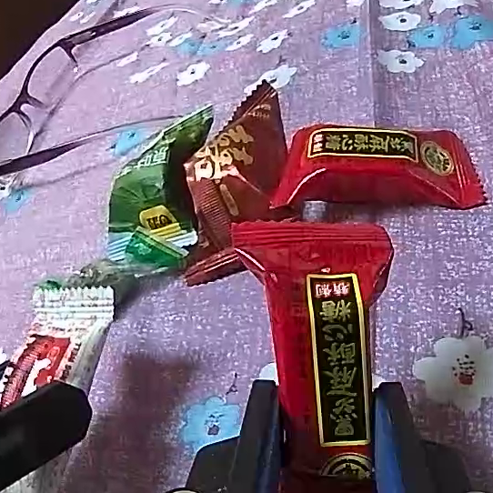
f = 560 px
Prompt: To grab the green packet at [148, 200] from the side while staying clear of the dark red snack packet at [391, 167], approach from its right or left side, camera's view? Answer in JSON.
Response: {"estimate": "left"}

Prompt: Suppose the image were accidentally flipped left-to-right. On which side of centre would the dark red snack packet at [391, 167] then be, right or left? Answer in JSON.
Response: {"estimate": "left"}

